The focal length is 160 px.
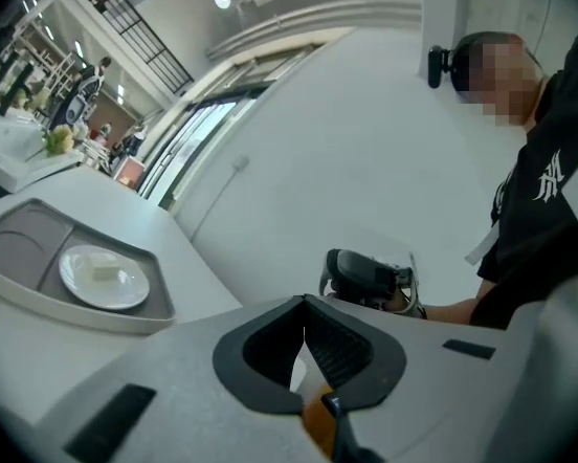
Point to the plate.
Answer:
(104, 277)

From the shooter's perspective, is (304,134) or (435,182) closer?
(435,182)

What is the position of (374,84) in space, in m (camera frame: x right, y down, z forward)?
(0.576, -0.991, 0.725)

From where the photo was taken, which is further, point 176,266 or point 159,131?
point 159,131

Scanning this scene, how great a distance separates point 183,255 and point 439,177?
1048mm

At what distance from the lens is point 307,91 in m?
0.913

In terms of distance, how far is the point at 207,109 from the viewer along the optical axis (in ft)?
7.399

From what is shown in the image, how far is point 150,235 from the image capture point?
1.529 feet

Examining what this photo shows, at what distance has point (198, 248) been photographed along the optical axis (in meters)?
0.805

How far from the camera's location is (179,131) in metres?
2.364

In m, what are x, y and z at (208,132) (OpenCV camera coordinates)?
(-1.106, -1.322, 1.786)

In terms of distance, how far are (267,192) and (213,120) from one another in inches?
85.39

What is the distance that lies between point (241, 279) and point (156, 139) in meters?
4.275

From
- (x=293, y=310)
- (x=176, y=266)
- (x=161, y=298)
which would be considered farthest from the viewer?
(x=176, y=266)

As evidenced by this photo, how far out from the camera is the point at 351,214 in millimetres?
593

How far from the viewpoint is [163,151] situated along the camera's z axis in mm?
2285

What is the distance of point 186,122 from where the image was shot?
7.979 feet

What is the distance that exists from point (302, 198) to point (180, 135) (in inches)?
117.85
